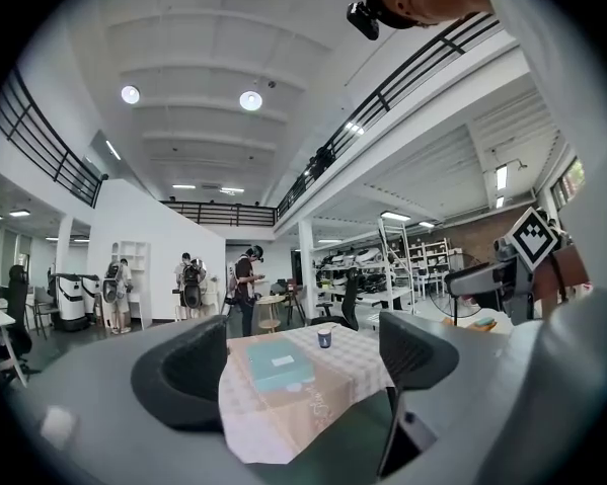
How far is the surface at (326,178) from me, looking through this camera? Report lengths in meters. Answer in JSON.

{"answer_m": 2.51}

Tell me whether the surface at (270,243) is closer to the camera than the box located at (279,364). Answer in JSON.

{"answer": false}

Depth estimate for the surface at (382,127), please. Report lengths in meters. Answer in JSON.

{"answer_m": 1.44}

Now determine: the surface at (400,204) or the surface at (362,178), which is farther from the camera? Answer in JSON.

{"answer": "surface at (400,204)"}

What's the length of the vector from the box located at (279,364) to the surface at (362,178)? Report lengths in meters. Answer in JSON.

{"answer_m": 2.29}

What's the range from the camera to the surface at (376,318)? Report lengths in meters. Answer in JSON.

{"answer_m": 1.94}

How far is the surface at (186,146) from where the picture was taken? Report lengths in meters. Answer in JSON.

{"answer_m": 4.67}

